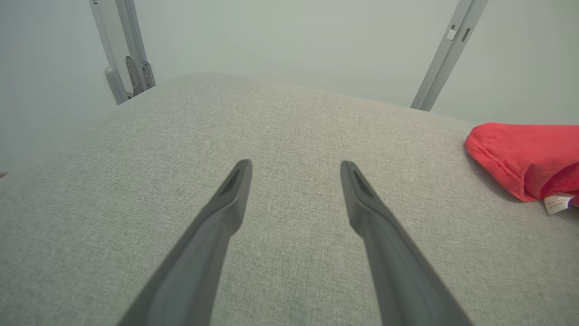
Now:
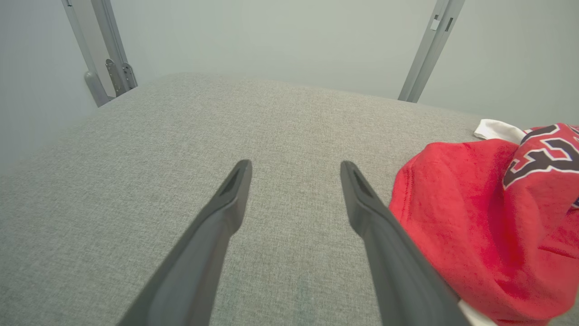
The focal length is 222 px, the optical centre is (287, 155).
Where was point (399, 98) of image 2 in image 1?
[412, 105]
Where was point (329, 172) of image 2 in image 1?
hidden
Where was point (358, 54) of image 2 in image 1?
[372, 61]
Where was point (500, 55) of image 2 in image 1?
[516, 68]
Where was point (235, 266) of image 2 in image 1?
[256, 261]
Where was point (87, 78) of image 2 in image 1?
[107, 73]
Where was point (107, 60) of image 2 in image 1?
[127, 57]
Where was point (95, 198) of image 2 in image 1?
[123, 190]
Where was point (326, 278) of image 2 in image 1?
[342, 277]
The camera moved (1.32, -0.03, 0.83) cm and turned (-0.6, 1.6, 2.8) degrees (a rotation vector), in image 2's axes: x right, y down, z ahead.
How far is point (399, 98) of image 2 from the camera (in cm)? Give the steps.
Match in image 1: (412, 105)
Lens distortion: small
Corrected for the turn = (412, 105) rotated by (0.6, -1.6, -2.8) degrees = (402, 97)
Shift in x = 402 - 399 = 3 px, too small to triangulate
Depth ~ 73.1 cm
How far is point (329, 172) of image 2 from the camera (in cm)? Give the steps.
Match in image 1: hidden, so can't triangulate
Depth ~ 23.6 cm
